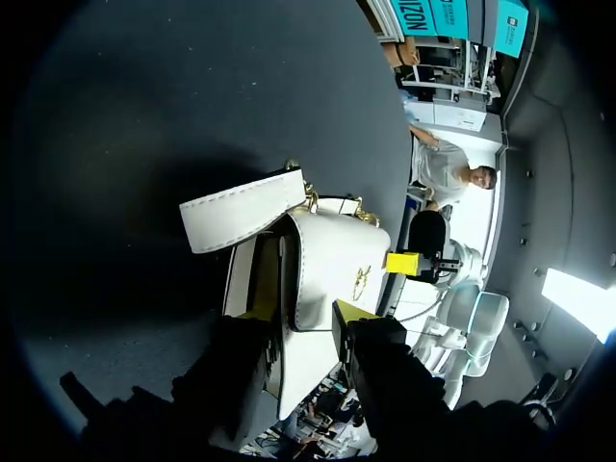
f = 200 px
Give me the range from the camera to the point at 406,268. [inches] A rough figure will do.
Close to 9 in.
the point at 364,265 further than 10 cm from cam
Yes.
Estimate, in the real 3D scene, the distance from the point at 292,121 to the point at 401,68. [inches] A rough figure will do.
approx 159 in
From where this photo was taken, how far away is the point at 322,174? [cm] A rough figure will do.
The camera is 18 cm from the point at 322,174.
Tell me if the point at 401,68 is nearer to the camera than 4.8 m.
Yes.
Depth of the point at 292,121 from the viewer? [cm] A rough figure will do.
It's 13 cm away.
